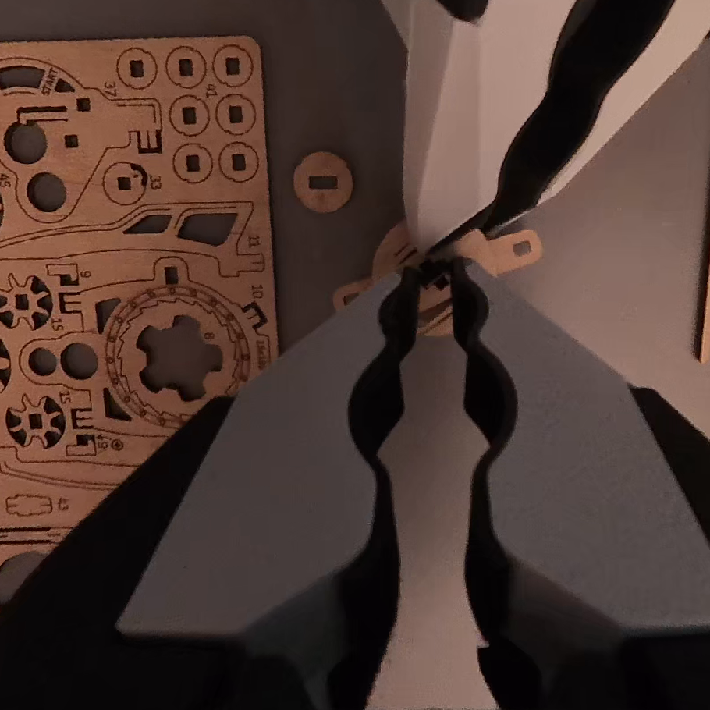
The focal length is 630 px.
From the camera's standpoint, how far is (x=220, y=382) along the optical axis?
178 millimetres

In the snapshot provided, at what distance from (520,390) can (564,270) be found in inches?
3.20

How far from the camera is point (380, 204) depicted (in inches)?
6.54

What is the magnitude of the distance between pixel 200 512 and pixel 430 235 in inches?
3.30

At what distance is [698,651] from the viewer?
0.059 metres

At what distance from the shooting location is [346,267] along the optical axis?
6.71 inches

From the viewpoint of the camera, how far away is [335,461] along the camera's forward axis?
85 millimetres

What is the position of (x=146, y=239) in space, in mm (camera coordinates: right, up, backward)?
(-54, 31, -174)

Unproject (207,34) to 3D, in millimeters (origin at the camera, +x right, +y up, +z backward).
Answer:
(-36, 83, -164)

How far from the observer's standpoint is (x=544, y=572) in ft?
0.222

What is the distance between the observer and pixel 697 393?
0.163 m

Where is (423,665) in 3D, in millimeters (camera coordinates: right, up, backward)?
(21, -90, -188)

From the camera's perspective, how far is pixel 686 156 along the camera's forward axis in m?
0.153

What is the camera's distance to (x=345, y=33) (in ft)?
0.523
